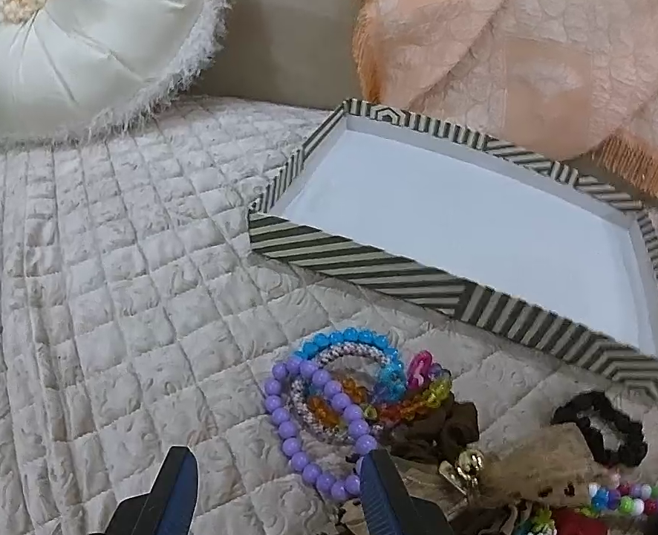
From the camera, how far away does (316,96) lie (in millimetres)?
561

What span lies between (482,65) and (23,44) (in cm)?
49.8

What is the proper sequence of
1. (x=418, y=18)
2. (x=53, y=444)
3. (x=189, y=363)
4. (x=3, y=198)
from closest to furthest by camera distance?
(x=53, y=444), (x=189, y=363), (x=3, y=198), (x=418, y=18)

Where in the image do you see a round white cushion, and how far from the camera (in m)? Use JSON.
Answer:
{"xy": [81, 0], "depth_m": 0.373}

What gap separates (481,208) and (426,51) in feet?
0.64

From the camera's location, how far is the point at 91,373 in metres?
0.23

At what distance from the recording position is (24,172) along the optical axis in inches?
15.57

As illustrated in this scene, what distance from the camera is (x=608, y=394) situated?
0.856ft

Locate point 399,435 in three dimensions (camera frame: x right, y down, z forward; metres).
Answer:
(0.035, 0.078, 0.206)

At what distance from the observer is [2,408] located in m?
0.21

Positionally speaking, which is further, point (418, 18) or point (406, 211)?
point (418, 18)

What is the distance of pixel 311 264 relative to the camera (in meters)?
0.31

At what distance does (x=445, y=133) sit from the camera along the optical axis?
44.2 cm

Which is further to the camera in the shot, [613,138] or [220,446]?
[613,138]

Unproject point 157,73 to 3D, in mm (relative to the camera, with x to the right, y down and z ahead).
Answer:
(-168, -208, 422)

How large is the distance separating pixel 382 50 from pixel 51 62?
346 mm

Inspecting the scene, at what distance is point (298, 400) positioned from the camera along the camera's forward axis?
0.740ft

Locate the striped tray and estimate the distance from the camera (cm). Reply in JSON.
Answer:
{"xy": [357, 264], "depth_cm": 29.1}

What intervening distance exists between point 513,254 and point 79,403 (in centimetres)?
32.5
